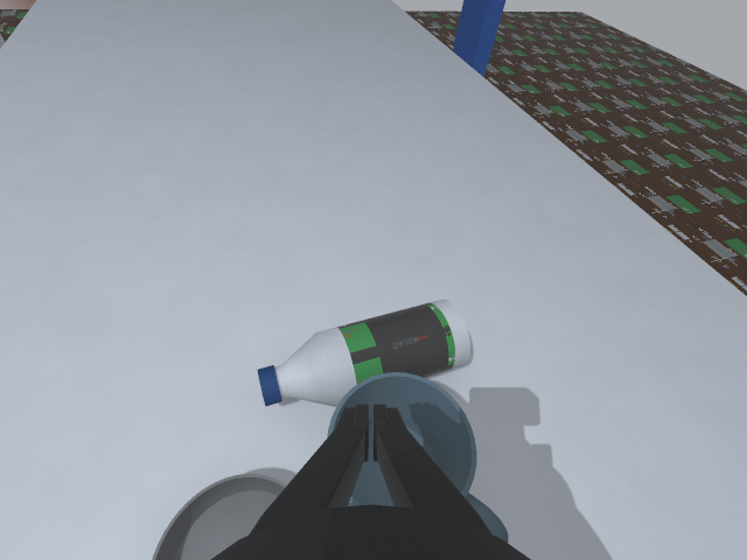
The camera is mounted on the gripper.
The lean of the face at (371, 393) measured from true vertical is 0 deg.
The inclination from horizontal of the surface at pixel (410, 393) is 90 deg.
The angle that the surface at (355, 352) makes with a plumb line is 73 deg.
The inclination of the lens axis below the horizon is 49 deg.
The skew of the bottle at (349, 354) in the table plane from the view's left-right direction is 21 deg.
